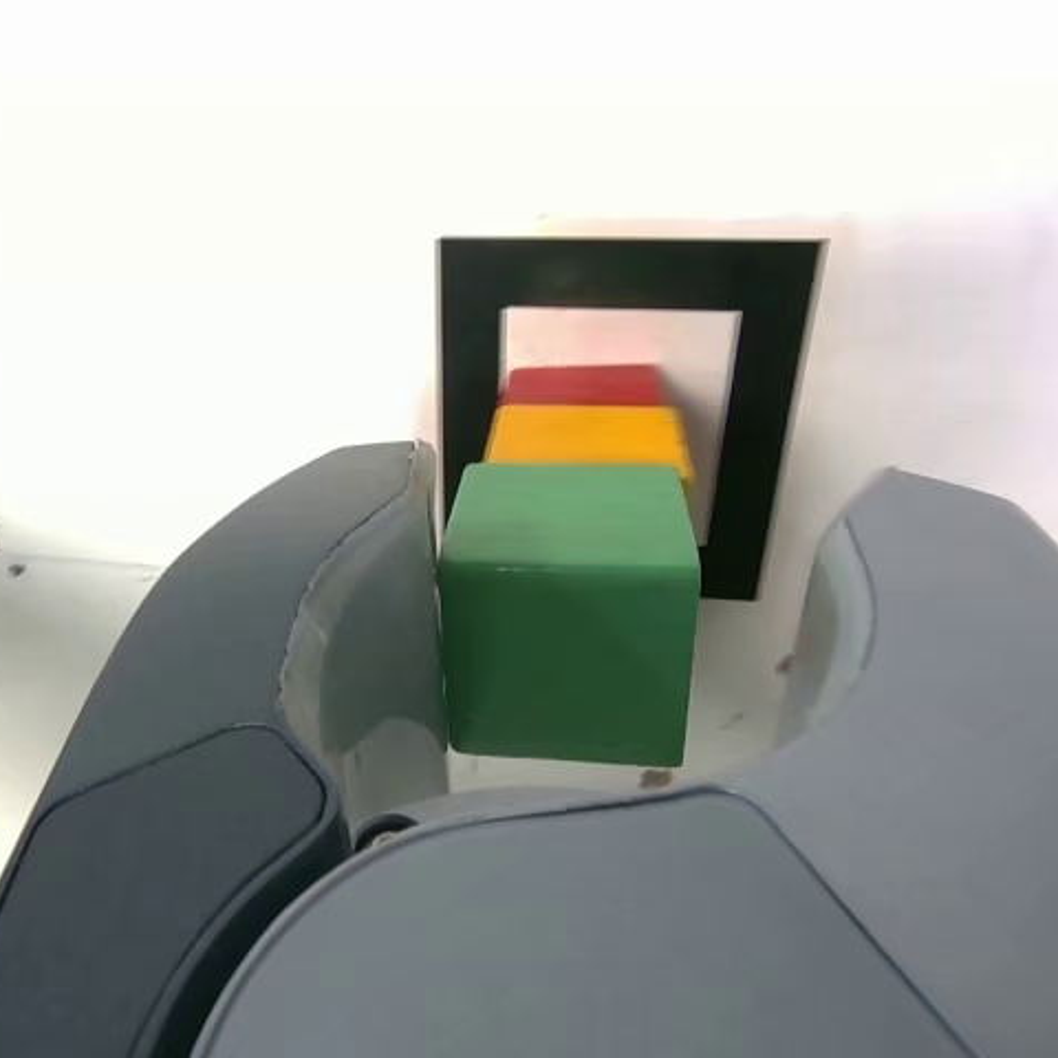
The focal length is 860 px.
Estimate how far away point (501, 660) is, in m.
0.13
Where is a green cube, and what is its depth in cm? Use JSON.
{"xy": [569, 563], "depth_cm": 12.3}
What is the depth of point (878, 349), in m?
0.22
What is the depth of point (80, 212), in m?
0.24
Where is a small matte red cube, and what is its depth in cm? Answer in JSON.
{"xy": [589, 384], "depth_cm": 23.0}
